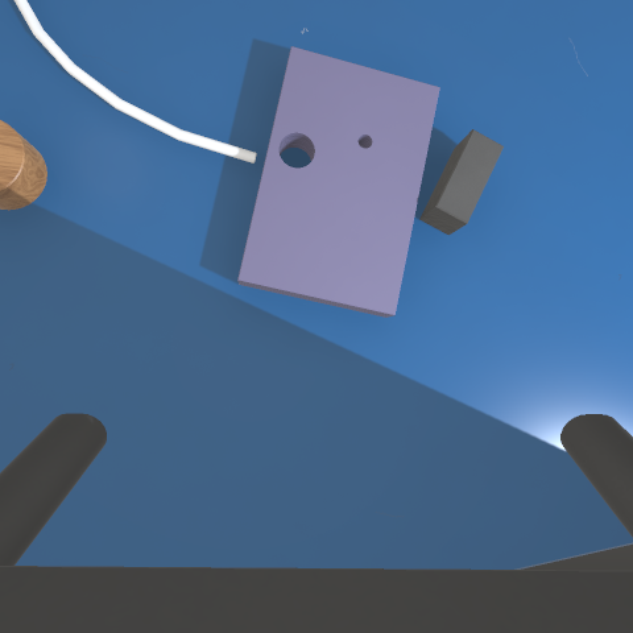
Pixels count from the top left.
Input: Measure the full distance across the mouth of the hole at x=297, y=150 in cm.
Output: 2.1
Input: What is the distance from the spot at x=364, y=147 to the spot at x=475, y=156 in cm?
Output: 6.8
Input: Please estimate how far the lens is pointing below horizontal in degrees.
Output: 83
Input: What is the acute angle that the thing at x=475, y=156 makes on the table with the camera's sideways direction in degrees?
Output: 63
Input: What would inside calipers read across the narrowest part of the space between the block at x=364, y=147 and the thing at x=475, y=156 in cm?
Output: 0.9
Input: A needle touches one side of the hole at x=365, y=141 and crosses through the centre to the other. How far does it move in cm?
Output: 0.9
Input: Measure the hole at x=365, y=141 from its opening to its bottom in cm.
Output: 1.6
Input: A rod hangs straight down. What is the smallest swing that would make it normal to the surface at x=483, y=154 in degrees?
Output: 0
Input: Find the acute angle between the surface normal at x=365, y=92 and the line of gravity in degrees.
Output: 0
